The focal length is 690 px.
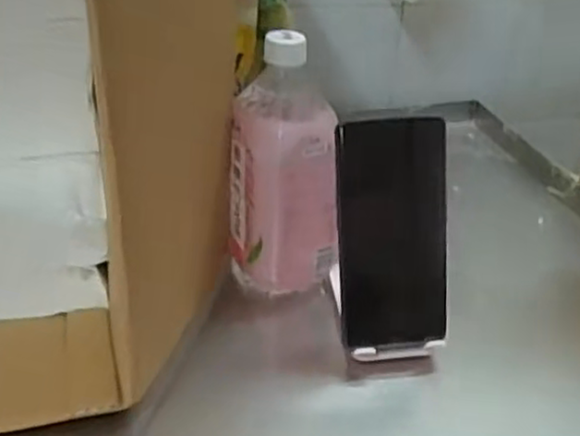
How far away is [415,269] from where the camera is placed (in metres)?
0.482

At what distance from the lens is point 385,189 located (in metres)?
0.472

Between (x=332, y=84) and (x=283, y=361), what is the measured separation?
340mm

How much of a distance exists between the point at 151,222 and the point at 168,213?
0.021 metres

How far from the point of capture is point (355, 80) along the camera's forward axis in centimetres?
79.4

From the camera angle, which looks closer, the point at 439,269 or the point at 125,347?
the point at 125,347

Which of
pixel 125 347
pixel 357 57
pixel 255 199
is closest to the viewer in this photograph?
pixel 125 347

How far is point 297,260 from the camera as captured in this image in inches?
21.58

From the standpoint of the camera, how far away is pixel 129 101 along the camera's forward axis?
34.6cm

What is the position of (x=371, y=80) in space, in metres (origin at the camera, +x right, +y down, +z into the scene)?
(0.095, -0.160, 0.798)

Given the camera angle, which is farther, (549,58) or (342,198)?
(549,58)

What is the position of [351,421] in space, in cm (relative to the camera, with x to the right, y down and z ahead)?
(5.7, 19.0, 63.5)

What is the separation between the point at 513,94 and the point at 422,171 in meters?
0.432

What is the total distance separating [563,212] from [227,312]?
1.120ft

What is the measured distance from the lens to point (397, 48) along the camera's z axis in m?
0.784

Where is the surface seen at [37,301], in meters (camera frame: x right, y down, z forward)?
(-0.296, 0.098, 0.807)

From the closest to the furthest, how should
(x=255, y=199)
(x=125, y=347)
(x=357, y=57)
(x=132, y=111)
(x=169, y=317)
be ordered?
(x=132, y=111) → (x=125, y=347) → (x=169, y=317) → (x=255, y=199) → (x=357, y=57)

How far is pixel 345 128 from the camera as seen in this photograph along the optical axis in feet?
1.501

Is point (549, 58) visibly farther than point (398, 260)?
Yes

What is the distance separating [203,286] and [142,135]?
200 millimetres

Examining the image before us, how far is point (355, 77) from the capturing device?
0.792 meters

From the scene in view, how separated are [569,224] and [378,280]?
0.849ft

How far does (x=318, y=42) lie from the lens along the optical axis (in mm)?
757
